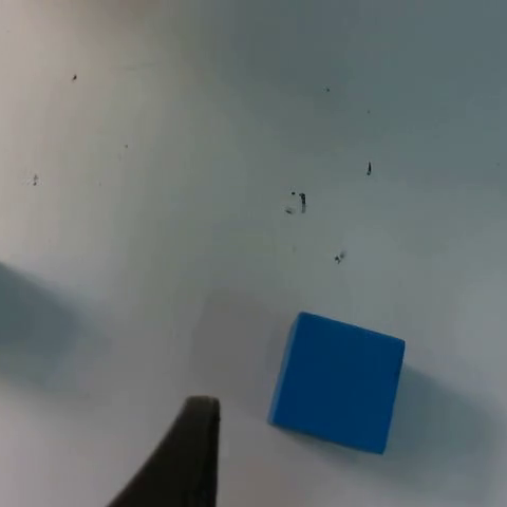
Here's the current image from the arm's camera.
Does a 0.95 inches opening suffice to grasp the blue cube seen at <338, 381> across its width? no
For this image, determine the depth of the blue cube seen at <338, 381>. 27.8 centimetres
